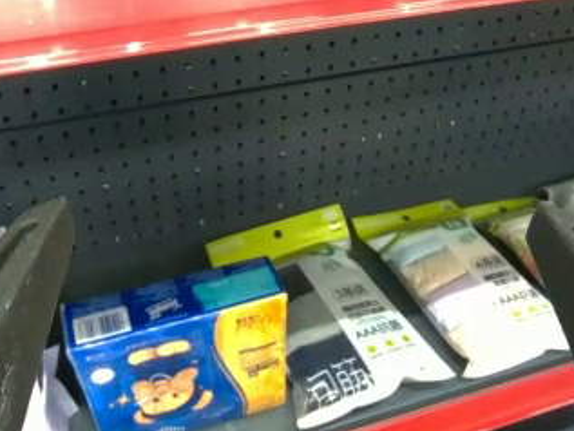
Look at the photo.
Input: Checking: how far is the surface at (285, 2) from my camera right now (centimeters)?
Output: Roughly 22.1 cm.
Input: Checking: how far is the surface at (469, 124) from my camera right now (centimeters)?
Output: Roughly 72.7 cm.
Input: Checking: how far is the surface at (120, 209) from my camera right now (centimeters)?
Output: Roughly 63.1 cm.
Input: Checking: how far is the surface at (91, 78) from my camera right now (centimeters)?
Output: Roughly 53.6 cm.
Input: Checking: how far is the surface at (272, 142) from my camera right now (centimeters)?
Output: Roughly 64.6 cm.
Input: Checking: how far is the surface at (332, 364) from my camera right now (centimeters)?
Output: Roughly 51.6 cm.
